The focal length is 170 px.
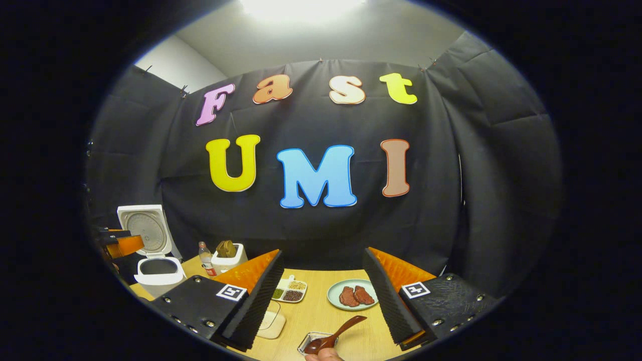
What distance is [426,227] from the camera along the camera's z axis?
62.1 cm

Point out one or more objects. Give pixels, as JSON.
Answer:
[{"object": "tabletop", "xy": [321, 313]}, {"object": "wooden spoon", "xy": [349, 324]}, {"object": "small shallow tray", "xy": [306, 341]}, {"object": "rice cooker", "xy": [158, 271]}]

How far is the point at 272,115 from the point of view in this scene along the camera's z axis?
692 mm

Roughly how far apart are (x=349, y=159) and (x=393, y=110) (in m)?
0.392

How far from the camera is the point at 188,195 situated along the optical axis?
2.141 ft

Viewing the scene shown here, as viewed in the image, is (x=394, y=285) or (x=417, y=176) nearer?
(x=394, y=285)

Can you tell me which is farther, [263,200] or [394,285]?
[263,200]

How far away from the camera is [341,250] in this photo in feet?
2.093

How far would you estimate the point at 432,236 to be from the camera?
1.990 feet

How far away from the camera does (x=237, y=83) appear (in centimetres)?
71.5

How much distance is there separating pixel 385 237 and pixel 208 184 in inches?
35.87

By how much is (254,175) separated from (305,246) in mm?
412

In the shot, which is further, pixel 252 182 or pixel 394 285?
pixel 252 182

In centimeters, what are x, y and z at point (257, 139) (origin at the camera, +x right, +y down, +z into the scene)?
(-30.5, -23.8, 67.5)

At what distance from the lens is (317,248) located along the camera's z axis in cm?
63.9

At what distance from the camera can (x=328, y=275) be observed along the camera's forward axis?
1.842 ft

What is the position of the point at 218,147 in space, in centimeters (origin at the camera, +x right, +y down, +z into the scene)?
(-53.0, -21.4, 67.3)

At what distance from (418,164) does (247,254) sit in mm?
940
